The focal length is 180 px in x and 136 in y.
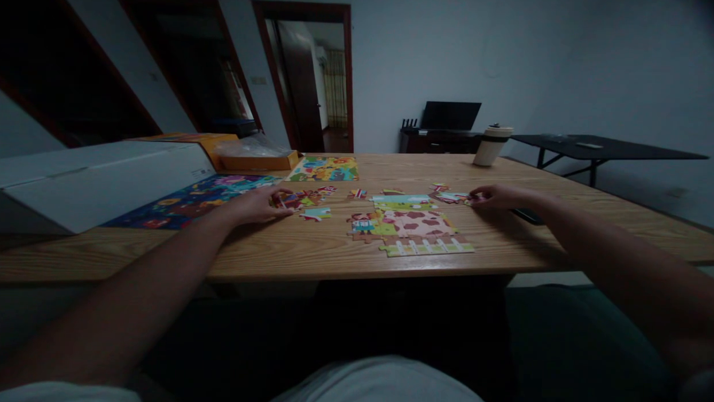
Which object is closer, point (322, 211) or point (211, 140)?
point (322, 211)

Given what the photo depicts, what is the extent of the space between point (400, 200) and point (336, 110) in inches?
265.91

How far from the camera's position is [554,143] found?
1.456 metres

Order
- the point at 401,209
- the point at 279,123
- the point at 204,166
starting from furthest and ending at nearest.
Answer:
1. the point at 279,123
2. the point at 204,166
3. the point at 401,209

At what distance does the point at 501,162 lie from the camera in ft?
2.566

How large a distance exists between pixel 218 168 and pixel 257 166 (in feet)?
0.384

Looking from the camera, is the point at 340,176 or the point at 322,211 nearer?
the point at 322,211

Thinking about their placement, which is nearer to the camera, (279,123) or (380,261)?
(380,261)

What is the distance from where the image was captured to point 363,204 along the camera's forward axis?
0.448 meters

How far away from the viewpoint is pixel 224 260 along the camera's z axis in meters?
0.298

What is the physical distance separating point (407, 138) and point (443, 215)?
7.976 ft

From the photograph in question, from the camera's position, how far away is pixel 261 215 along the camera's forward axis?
1.142 feet

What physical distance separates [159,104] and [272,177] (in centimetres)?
254.3

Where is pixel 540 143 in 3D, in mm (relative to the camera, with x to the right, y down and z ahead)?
(1621, -667, 1478)

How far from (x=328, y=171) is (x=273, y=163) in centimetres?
19.4

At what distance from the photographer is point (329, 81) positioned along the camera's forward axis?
5145 millimetres

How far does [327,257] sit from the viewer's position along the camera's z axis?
300 mm

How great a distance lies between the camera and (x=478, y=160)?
2.433ft

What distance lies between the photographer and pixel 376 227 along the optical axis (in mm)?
367

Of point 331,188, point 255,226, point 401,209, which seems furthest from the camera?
point 331,188

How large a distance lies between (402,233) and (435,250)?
0.226 feet

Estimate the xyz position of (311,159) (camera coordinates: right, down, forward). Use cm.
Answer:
(-19.6, -24.1, 79.3)

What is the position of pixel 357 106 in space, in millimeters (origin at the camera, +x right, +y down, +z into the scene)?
(8, -1631, 2314)
